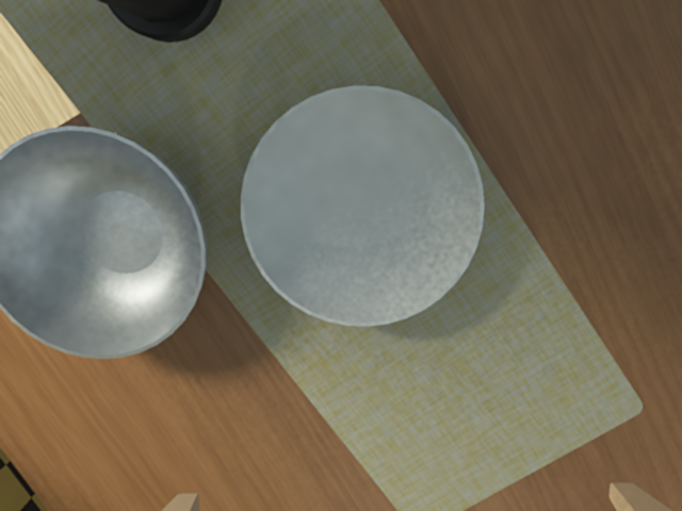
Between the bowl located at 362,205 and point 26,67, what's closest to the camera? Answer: bowl located at 362,205
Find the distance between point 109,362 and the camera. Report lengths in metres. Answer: 0.49
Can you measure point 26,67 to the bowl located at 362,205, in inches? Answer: 47
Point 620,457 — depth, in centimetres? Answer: 49
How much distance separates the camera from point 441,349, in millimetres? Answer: 470
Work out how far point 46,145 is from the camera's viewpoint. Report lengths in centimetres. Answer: 40
